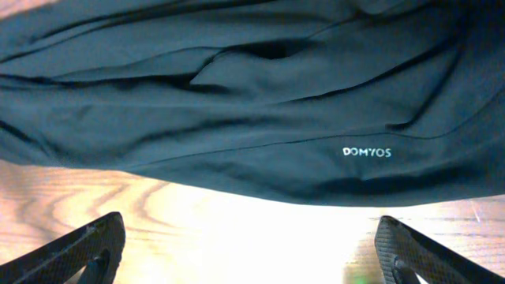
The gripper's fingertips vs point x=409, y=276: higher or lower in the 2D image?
higher
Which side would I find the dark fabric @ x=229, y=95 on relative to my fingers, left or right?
left
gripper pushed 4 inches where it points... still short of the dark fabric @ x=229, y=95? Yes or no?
yes
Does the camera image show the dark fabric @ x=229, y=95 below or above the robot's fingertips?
above
